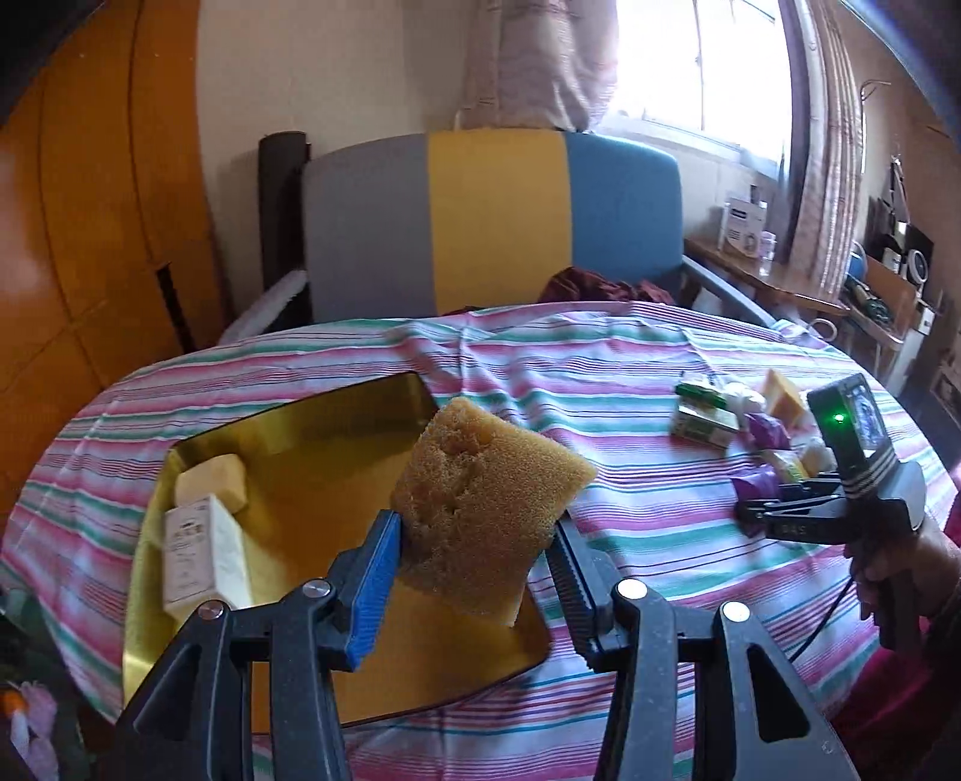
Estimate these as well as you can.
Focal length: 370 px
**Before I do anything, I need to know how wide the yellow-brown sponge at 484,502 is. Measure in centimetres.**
5.1 centimetres

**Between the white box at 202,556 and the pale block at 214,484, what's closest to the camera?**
the white box

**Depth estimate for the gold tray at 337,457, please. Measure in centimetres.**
33.2 centimetres

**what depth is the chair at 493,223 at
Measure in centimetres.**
87.7 centimetres

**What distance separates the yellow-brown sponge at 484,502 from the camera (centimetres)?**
10.6 centimetres

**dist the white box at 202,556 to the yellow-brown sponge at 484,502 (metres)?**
0.218 metres

